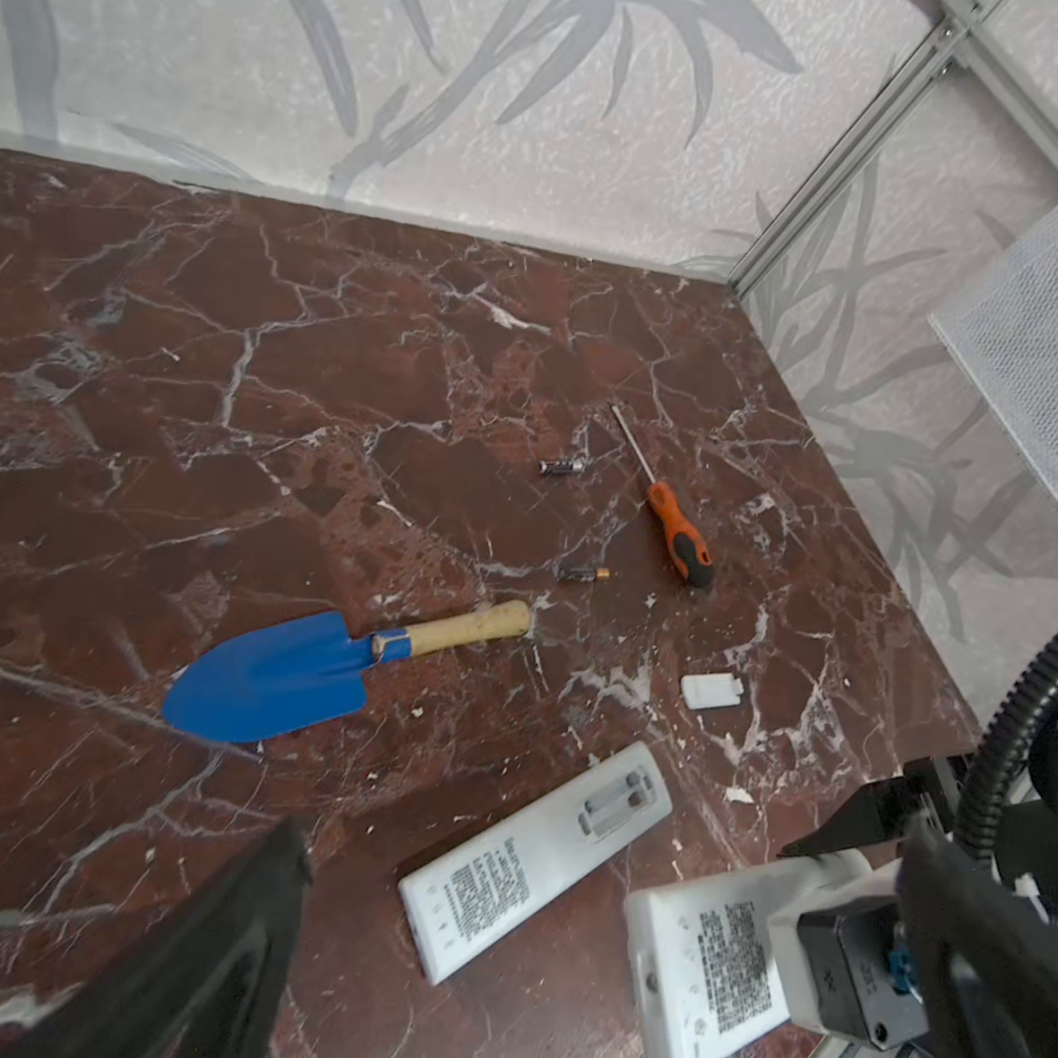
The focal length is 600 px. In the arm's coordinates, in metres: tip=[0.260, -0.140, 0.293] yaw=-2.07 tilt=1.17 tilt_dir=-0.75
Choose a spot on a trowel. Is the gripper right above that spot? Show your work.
Trowel: pixel (302, 671)
Where the gripper would land: (292, 960)
Error right in the picture: about -0.032 m
Error up in the picture: about 0.125 m
Picture right, in the arm's axes = (cos(yaw), sin(yaw)) = (cos(-2.07), sin(-2.07)) = (-0.479, -0.878)
Picture up, in the arm's axes = (-sin(yaw), cos(yaw)) = (0.878, -0.479)
Move = error right * picture right + error up * picture up = -0.032 * (-0.479, -0.878) + 0.125 * (0.878, -0.479) = (0.125, -0.032) m
New position = tip + move = (0.260, -0.140) + (0.125, -0.032) = (0.385, -0.172) m
Length of the move = sqrt(0.125^2 + (-0.032)^2) = 0.129 m
Lined up (within 0.02 m)? 0.129 >= 0.02, so no
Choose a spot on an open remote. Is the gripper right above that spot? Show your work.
Open remote: pixel (535, 868)
Where the gripper would land: (292, 960)
Error right in the picture: about 0.116 m
Error up in the picture: about 0.042 m
Picture right, in the arm's axes = (cos(yaw), sin(yaw)) = (cos(-2.07), sin(-2.07)) = (-0.479, -0.878)
Picture up, in the arm's axes = (-sin(yaw), cos(yaw)) = (0.878, -0.479)
Move = error right * picture right + error up * picture up = 0.116 * (-0.479, -0.878) + 0.042 * (0.878, -0.479) = (-0.019, -0.122) m
New position = tip + move = (0.260, -0.140) + (-0.019, -0.122) = (0.241, -0.262) m
Length of the move = sqrt((-0.019)^2 + (-0.122)^2) = 0.123 m
Lined up (within 0.02 m)? 0.123 >= 0.02, so no
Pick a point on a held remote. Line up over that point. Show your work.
Held remote: pixel (703, 960)
Where the gripper would land: (292, 960)
Error right in the picture: about 0.102 m
Error up in the picture: about -0.006 m
Picture right, in the arm's axes = (cos(yaw), sin(yaw)) = (cos(-2.07), sin(-2.07)) = (-0.479, -0.878)
Picture up, in the arm's axes = (-sin(yaw), cos(yaw)) = (0.878, -0.479)
Move = error right * picture right + error up * picture up = 0.102 * (-0.479, -0.878) + (-0.006) * (0.878, -0.479) = (-0.054, -0.087) m
New position = tip + move = (0.260, -0.140) + (-0.054, -0.087) = (0.206, -0.227) m
Length of the move = sqrt((-0.054)^2 + (-0.087)^2) = 0.102 m
Lined up before the move (within 0.02 m)? 0.102 >= 0.02, so no
